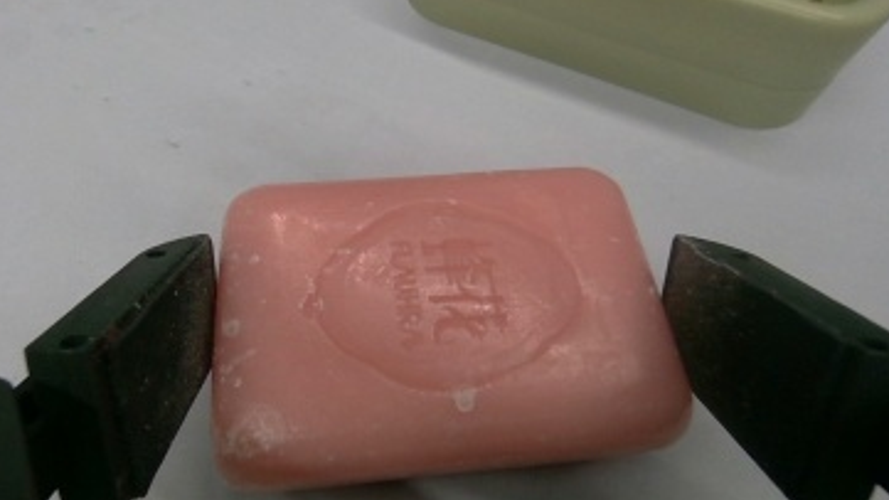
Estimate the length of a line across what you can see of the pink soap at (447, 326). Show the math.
Physical size ≈ 6.6 cm
Edges: (217, 340), (662, 314)
Size in pixels = √((662 - 217)² + (340 - 314)²) = 446 px
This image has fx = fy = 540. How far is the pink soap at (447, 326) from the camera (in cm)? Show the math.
Distance = focal length · physical size / size in pixels = 540 · 6.6 / 446 = 8.0 cm
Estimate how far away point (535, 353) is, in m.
0.075
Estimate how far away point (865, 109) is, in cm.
15.0
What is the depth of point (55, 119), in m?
0.140
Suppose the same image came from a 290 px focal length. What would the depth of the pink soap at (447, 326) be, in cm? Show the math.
Distance = focal length · physical size / size in pixels = 290 · 6.6 / 446 = 4.3 cm
